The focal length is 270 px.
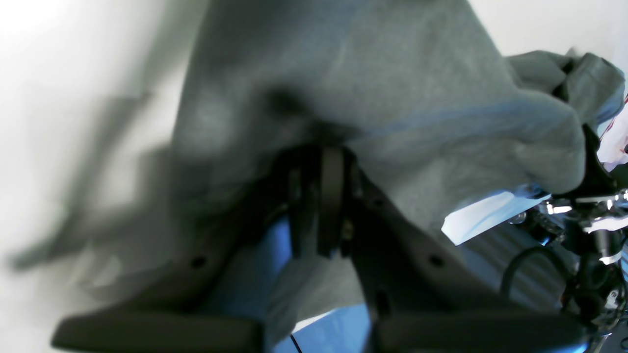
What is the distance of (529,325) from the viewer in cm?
4.3

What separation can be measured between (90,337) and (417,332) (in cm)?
5.1

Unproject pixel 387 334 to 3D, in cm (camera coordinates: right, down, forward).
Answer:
(1.1, 2.5, 4.2)

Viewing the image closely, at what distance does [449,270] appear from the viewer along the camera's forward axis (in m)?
0.062

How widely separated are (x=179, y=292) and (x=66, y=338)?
0.058 feet

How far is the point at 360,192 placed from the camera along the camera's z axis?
0.299 feet

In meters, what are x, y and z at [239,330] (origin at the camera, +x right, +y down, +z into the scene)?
(-0.013, 0.024, 0.041)

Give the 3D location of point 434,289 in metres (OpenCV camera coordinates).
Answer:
(0.025, 0.024, 0.057)

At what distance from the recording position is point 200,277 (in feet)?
0.194

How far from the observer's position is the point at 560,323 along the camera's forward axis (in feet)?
0.143

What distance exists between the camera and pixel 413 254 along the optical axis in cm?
6.6

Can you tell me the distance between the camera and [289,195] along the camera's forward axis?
93mm

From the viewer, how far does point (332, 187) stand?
0.093 metres

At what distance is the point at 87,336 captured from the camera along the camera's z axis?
0.041 m
